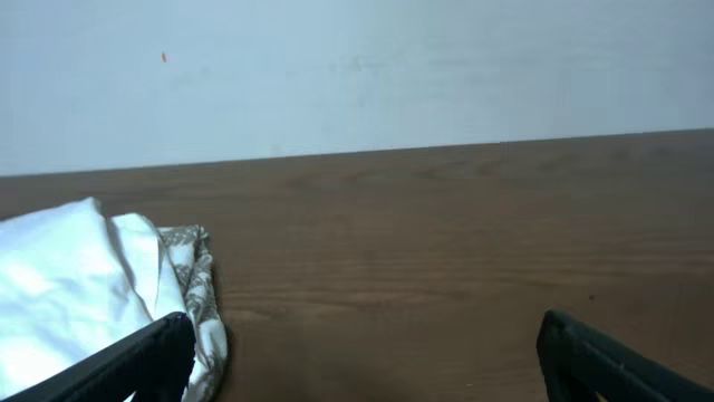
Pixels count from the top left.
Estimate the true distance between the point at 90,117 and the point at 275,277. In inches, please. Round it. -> around 17in
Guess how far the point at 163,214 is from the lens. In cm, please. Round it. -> around 46cm
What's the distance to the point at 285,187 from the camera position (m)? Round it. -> around 0.52m
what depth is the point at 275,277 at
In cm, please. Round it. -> around 36cm
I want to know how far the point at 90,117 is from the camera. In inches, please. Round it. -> around 21in
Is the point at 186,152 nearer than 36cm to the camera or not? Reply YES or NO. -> NO
